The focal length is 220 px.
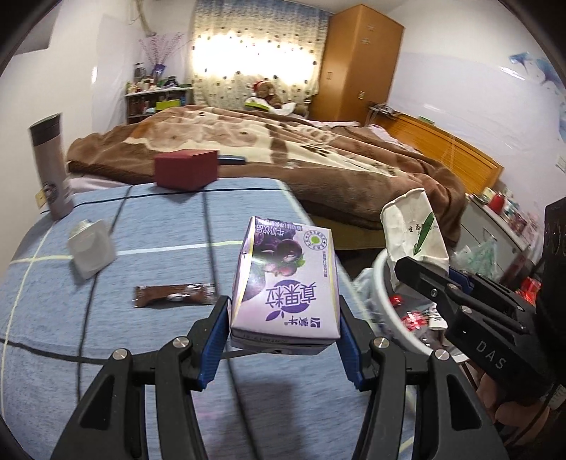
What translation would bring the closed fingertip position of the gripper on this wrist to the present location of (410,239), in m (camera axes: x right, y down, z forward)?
(0.105, -0.039, 0.023)

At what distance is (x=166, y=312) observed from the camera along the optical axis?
19.6cm

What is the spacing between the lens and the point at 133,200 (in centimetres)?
33.0

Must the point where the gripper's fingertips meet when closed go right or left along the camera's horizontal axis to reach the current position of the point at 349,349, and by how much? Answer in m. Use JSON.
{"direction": "right", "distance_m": 0.029}

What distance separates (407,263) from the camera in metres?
0.135

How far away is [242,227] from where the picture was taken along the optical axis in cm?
32.3

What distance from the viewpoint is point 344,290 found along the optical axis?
10.22 inches

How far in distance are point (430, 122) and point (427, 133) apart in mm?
138

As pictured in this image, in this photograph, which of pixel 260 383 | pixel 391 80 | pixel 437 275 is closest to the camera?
pixel 437 275

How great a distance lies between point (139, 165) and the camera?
0.507 meters

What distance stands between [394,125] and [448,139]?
622mm

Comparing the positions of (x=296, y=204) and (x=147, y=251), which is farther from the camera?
(x=296, y=204)

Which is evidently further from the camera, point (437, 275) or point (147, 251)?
point (147, 251)

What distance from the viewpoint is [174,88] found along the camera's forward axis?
156.9cm

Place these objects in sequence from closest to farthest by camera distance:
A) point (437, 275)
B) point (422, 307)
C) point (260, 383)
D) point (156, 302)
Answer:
point (437, 275), point (260, 383), point (156, 302), point (422, 307)

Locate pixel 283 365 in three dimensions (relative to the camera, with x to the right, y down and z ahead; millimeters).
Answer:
(4, 111, 179)

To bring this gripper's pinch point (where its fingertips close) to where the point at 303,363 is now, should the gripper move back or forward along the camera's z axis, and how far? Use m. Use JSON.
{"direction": "forward", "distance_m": 0.054}

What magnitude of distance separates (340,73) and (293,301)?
2327 millimetres

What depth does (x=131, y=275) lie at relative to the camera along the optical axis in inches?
8.58

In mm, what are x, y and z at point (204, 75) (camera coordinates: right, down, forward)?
(-824, -1863, 1761)

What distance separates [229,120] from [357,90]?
1.333 meters

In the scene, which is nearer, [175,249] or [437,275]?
[437,275]

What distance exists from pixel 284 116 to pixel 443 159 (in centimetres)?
125.6

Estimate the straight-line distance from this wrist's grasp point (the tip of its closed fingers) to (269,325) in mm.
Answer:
44

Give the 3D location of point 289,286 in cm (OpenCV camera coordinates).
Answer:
(0.5, 2.0, 10.0)

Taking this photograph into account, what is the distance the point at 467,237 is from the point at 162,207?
1195mm

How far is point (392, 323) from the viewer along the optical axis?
0.751ft
